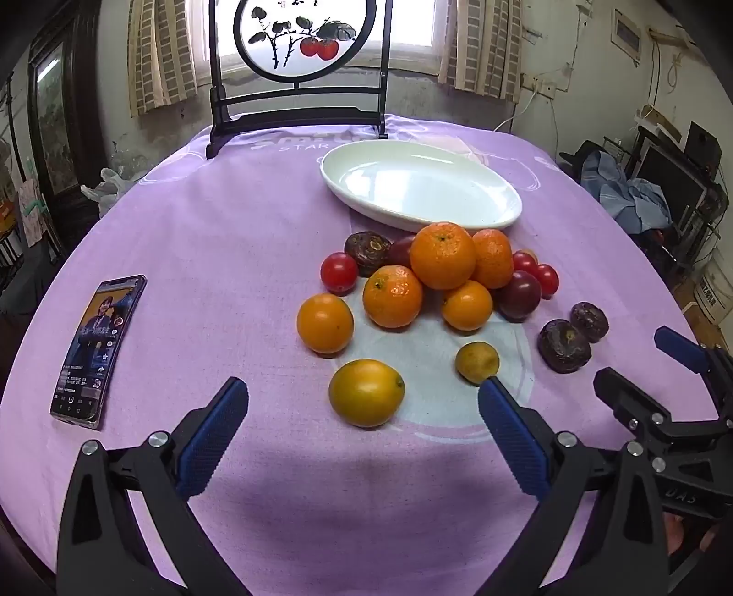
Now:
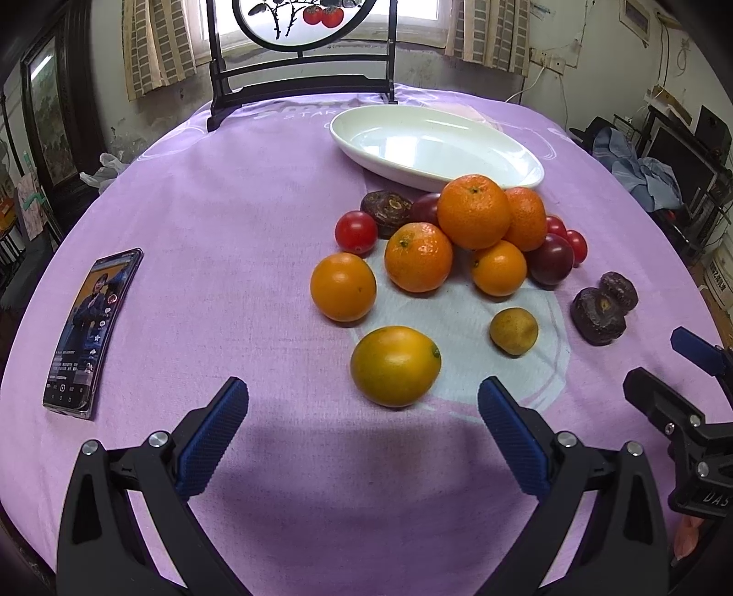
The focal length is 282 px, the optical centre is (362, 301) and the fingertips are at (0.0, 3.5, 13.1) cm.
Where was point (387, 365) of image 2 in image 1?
[357, 392]
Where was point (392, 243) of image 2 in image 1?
[369, 284]
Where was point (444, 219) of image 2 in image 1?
[415, 263]
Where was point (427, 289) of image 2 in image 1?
[399, 325]
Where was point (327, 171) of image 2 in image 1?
[316, 209]
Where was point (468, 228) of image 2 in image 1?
[435, 272]
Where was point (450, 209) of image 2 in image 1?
[419, 255]
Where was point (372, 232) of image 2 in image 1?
[353, 272]
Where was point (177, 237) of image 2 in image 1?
[178, 267]
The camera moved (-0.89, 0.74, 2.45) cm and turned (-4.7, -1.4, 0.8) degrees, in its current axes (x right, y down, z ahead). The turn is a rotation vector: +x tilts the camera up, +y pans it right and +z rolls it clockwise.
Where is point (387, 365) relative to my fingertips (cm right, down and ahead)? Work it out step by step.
In image 1: (357, 392)
Lens distortion: small
Corrected for the turn = (357, 392) rotated by (4.7, 1.4, -0.8) degrees = (365, 367)
Shift in x = 365 - 387 = -22 px
Pixels from centre = 365 - 362 = 3 px
Depth = (focal length * move right - pixels from centre * move ahead) / shift = (282 * (-0.89) - 3 * 2.45) / (-22) = (-250.98 - 7.35) / (-22) = -258.33 / (-22) = 11.7 cm
Right of the camera = (x - centre x) * depth / focal length = (387 - 362) * 11.7 / 282 = 1.0 cm
Down from the camera = (y - centre y) * depth / focal length = (365 - 301) * 11.7 / 282 = 2.7 cm
Offset = (right, down, depth) - fingertips = (1.0, 2.7, 11.7) - (0.0, 3.5, 13.1) = (1.0, -0.8, -1.4) cm
Is that point where the fingertips would close? maybe
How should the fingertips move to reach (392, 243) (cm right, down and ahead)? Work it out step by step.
In image 1: (369, 284)
Lens distortion: too large to triangulate
Depth: about 16.6 cm
Right of the camera = (x - centre x) * depth / focal length = (392 - 362) * 16.6 / 282 = 1.8 cm
Down from the camera = (y - centre y) * depth / focal length = (243 - 301) * 16.6 / 282 = -3.4 cm
Offset = (right, down, depth) - fingertips = (1.8, -3.4, 16.6) - (0.0, 3.5, 13.1) = (1.8, -6.9, 3.5) cm
Is that point where the fingertips would close? no
